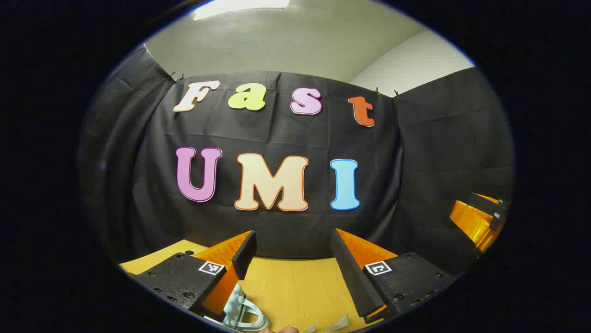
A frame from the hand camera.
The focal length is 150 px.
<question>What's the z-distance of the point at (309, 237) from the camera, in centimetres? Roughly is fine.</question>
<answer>The depth is 65 cm.</answer>
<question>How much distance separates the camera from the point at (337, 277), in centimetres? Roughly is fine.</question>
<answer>Roughly 47 cm from the viewpoint.</answer>
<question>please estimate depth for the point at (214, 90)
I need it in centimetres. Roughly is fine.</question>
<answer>About 66 cm from the camera.</answer>
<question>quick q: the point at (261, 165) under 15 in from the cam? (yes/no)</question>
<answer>no</answer>
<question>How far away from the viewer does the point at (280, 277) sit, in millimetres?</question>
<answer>Roughly 478 mm.</answer>
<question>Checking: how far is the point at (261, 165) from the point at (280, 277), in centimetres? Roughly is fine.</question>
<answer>59 cm or so.</answer>
